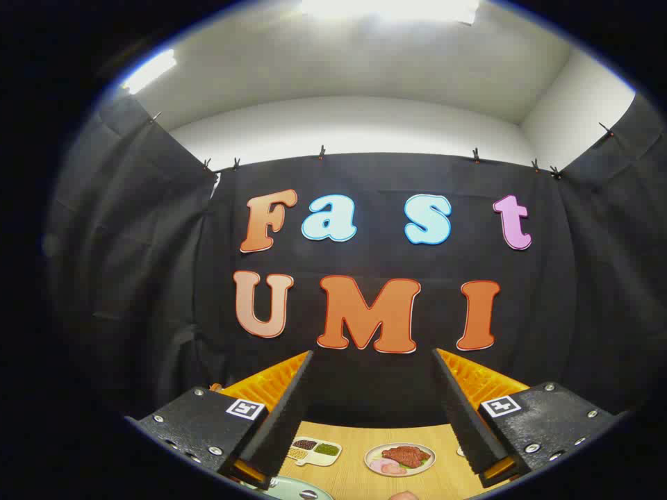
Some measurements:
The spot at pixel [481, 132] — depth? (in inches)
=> Estimated at 54.4 in.
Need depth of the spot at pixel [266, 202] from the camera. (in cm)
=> Depth: 100.7 cm.
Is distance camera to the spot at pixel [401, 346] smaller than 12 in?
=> No
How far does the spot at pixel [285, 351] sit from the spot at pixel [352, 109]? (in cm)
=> Around 203.2 cm.
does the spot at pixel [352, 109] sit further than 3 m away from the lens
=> No
